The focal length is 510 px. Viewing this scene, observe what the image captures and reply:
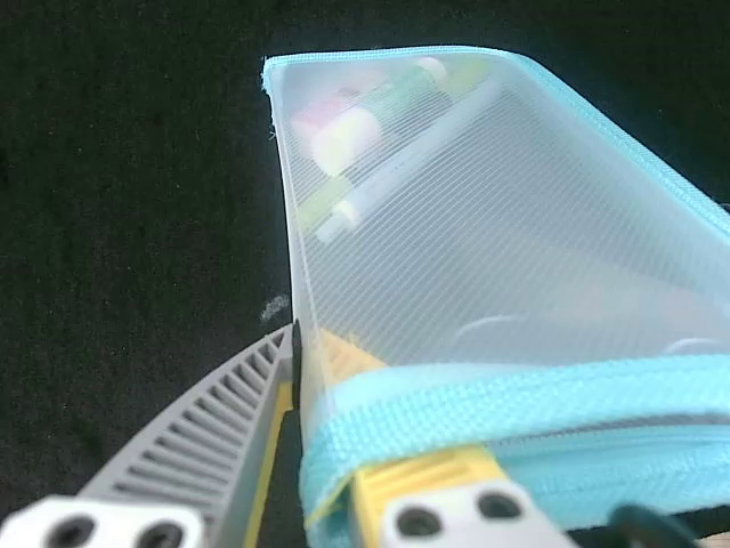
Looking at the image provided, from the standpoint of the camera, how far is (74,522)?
68 mm

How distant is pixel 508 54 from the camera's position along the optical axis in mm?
294

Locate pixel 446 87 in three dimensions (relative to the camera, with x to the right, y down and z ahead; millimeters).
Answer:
(46, -106, 290)

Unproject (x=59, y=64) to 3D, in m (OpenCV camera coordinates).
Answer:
(-0.177, -0.123, 0.301)

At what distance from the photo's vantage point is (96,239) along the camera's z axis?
0.960ft

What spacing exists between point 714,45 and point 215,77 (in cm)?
28.4

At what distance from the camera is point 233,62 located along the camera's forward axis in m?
0.30

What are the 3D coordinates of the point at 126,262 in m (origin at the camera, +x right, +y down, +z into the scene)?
(-0.134, -0.008, 0.291)

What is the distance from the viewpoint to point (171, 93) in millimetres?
297

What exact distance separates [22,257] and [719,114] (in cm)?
40.0

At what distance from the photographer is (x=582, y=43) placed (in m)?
0.29

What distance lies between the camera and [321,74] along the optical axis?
0.29m

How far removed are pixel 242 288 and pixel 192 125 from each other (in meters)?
0.10

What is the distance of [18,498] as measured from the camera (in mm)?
268

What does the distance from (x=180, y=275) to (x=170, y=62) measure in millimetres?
124

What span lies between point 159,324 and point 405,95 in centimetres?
18.7

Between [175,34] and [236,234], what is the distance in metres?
0.12

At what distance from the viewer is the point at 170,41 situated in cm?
30.0
